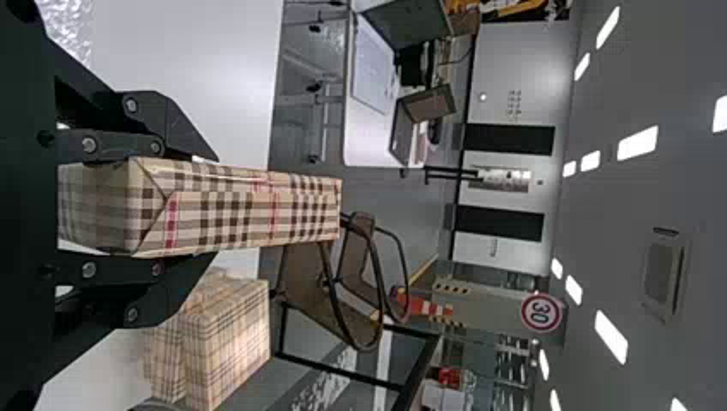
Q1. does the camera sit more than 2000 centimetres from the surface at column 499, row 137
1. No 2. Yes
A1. 1.

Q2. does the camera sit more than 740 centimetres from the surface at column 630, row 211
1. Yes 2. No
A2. 2.

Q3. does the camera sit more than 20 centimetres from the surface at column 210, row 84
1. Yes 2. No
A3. 1.

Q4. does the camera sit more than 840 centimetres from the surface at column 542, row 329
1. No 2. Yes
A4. 1.

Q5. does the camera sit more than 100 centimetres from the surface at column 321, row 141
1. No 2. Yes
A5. 2.

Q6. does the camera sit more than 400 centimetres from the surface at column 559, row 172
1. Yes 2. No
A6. 1.

